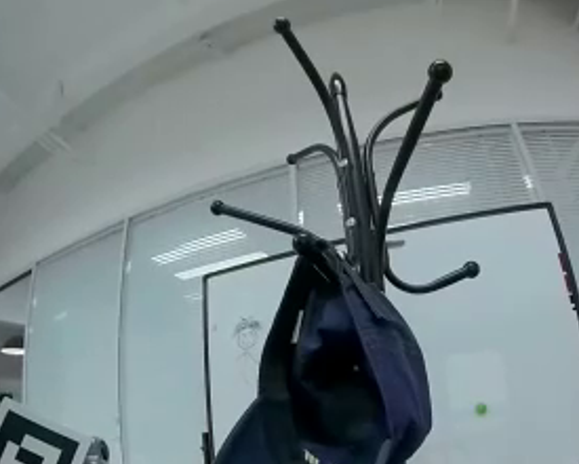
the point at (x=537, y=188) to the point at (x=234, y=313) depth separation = 0.21 m.
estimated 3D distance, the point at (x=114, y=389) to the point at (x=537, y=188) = 2.49 m.
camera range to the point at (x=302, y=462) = 0.22 m.
